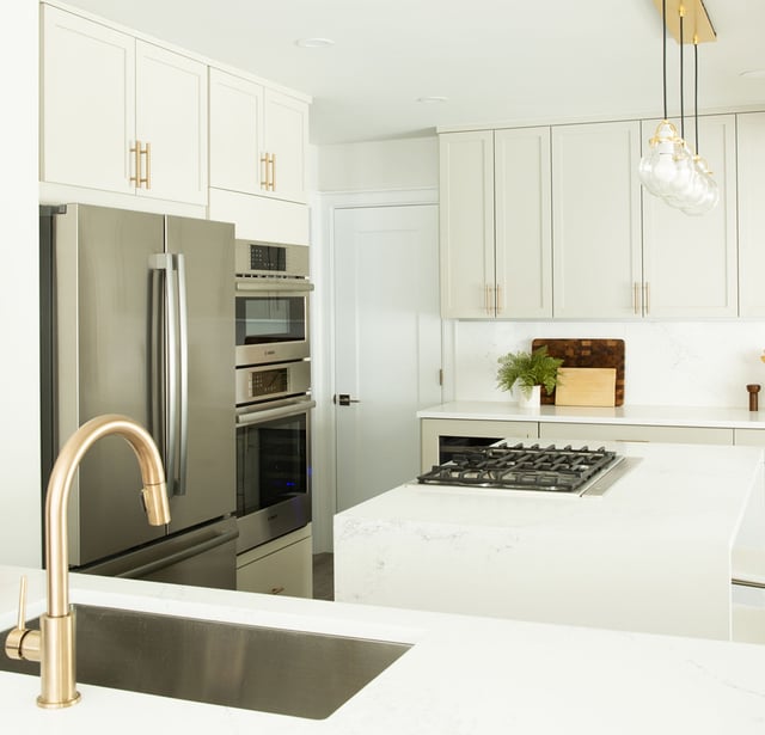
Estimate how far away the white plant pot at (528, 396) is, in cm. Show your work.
Edges: (532, 385), (532, 410)
True span ~ 12.8 cm
Span in pixels = 410 - 385 = 25 px
Focal length ~ 980 px
Distance = focal length * true span / span in pixels = 980 * 12.8 / 25 = 501.8 cm
